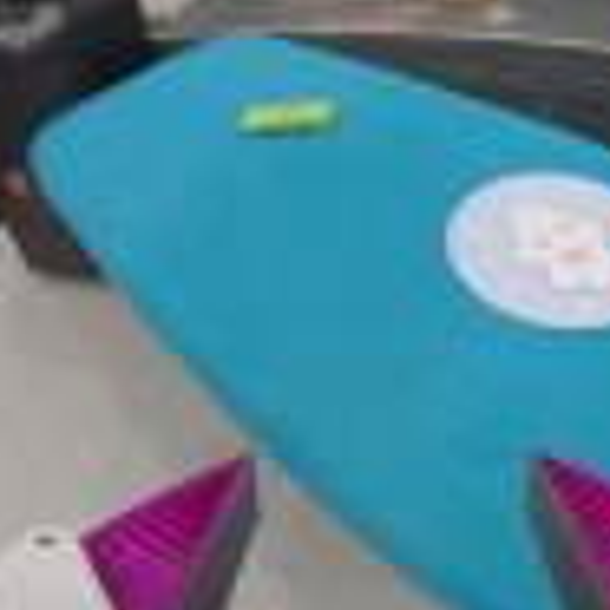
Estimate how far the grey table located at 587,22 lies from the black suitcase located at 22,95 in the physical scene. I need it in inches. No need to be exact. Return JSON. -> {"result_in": 38}
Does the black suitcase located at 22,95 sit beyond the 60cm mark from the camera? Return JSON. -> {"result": true}
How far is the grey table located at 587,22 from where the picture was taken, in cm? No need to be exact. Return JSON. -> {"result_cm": 82}
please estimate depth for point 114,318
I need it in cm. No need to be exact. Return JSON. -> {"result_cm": 108}
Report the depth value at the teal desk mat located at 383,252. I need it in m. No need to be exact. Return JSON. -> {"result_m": 0.49}
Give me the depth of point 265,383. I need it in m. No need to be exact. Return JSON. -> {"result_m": 0.43}
